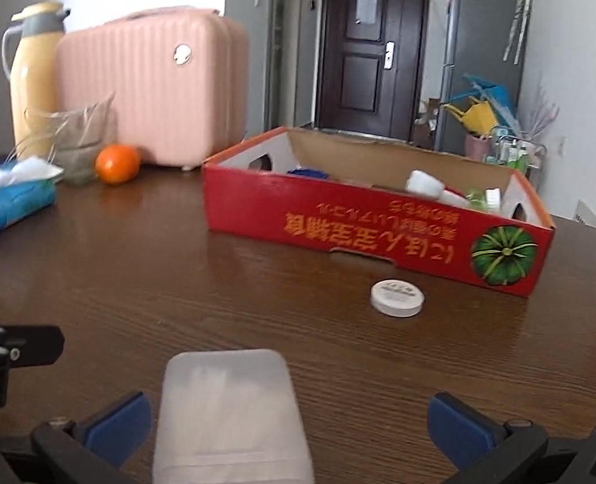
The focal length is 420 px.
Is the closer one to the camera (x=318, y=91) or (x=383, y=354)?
(x=383, y=354)

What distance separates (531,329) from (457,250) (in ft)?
0.306

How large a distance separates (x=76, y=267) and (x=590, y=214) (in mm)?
1456

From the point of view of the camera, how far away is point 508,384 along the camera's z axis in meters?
0.245

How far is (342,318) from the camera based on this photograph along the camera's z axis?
305mm

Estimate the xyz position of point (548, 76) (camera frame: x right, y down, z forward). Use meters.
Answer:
(1.327, -0.932, 1.872)

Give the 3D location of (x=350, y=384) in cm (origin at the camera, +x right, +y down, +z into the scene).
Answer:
(3.2, 8.5, 24.3)

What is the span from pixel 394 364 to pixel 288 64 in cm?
410.0

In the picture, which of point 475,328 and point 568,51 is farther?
point 568,51

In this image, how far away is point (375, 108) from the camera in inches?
181.54

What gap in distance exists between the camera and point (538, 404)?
22.8 cm

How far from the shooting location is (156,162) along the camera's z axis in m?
0.618

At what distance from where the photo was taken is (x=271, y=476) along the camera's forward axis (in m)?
0.141

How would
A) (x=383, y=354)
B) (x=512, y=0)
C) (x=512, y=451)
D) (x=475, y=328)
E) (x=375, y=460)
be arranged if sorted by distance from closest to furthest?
(x=512, y=451) < (x=375, y=460) < (x=383, y=354) < (x=475, y=328) < (x=512, y=0)

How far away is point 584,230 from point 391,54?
4.325 metres

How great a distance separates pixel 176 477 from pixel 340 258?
0.274m

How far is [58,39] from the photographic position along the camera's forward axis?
2.052 feet

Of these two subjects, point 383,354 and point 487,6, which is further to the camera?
point 487,6

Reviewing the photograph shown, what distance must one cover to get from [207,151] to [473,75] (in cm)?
268.7

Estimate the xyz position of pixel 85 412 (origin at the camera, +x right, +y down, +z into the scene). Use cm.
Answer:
(-12.1, 9.4, 20.5)

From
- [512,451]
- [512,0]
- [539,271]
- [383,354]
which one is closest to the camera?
[512,451]

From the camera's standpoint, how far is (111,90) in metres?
0.576

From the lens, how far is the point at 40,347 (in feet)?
0.511
